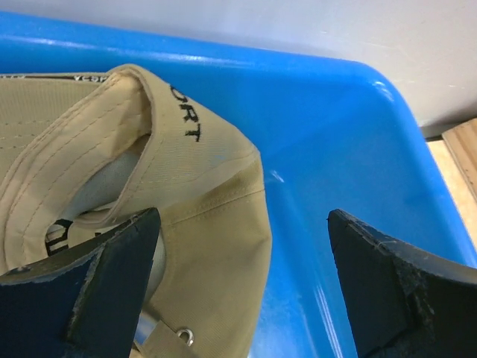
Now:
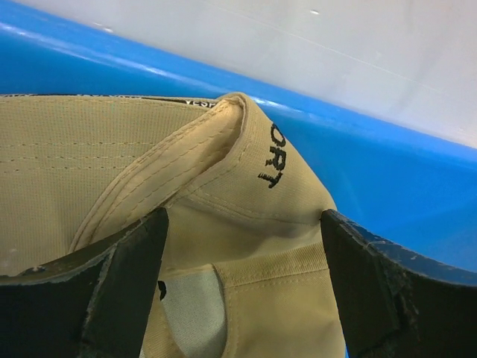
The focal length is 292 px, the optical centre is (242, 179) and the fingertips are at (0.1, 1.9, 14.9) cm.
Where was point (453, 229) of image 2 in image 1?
[333, 138]
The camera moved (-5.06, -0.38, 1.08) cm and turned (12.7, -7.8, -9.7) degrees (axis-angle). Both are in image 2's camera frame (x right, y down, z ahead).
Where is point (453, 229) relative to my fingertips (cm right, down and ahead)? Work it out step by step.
In image 1: (333, 138)
Lens distortion: small
Without the rotation = (333, 138) rotated by (-12.7, 7.8, 9.7) degrees = (379, 223)
Disparity in x = 379 - 453 = -74 px
Pixels from centre = 379 - 242 = 137 px
Depth = (focal length * move right - pixels from centre * move ahead) / disparity = (292 * (-5.06) - 137 * 1.08) / (-74) = (-1477.52 - 147.96) / (-74) = -1625.48 / (-74) = 22.0 cm
Right of the camera ~ 16.2 cm
Down from the camera ~ 3.8 cm
Offset = (right, down, depth) - fingertips = (16.2, 3.8, 22.0) - (0.1, 1.9, 14.9) = (16.1, 1.9, 7.1) cm
Would closing now pinch that exact spot? no
